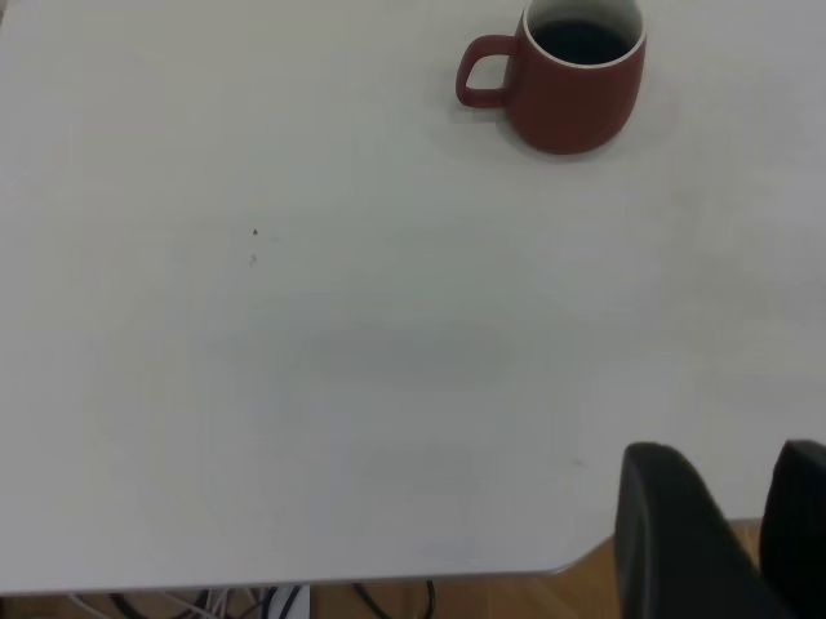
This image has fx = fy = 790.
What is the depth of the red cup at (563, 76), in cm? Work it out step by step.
Physical size ≈ 12.8 cm
Opposite edges: (457, 76), (640, 76)
Size in the image = 640 − 457 = 183 px
Depth = focal length × physical size / size in the image = 790 × 12.8 / 183 = 55.3 cm
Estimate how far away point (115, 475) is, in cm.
48.1
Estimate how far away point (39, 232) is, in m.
0.56
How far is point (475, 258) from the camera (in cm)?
54.5
